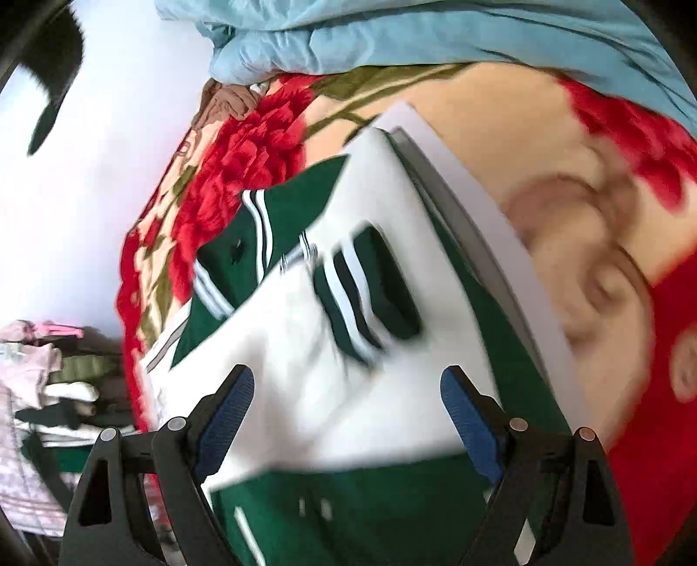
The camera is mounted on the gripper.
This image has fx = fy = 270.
How far is pixel 467,407 from where the picture was taken?
1: 8.1cm
2: 21.8cm
3: 13.3cm
4: 35.8cm
1

How far does the camera sit from pixel 386,88?
1: 128.3cm
2: 30.1cm
3: 14.6cm
4: 62.1cm
2

Estimate the distance that separates pixel 330,142 and pixel 451,76.
1: 20.0cm
2: 212.7cm
3: 44.0cm
4: 96.8cm
1

Which of pixel 330,89 and pixel 451,76 is at the front, depth-wise?
1: pixel 330,89
2: pixel 451,76
2

Compare the depth of pixel 330,142 and pixel 225,403; which is closer to the camera?
1: pixel 330,142
2: pixel 225,403
2

Work out how far pixel 330,89 is from pixel 467,407.
1: 46.6cm
2: 16.1cm
3: 9.5cm
4: 27.4cm
1

Could you tell me how far apart pixel 225,403 and pixel 386,88 really are?
1: 80.3cm
2: 40.9cm
3: 157.6cm
4: 20.8cm
2

